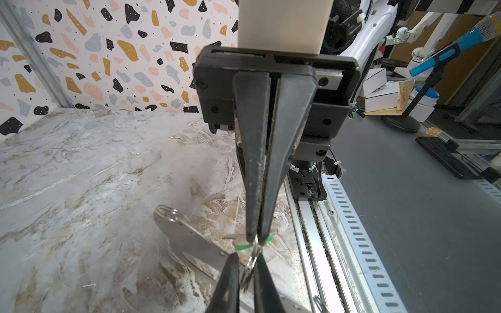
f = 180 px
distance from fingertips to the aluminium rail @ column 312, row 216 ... 28.1 centimetres.
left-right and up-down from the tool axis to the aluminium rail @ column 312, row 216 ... Right: 12.6 centimetres, then down: 15.4 centimetres.
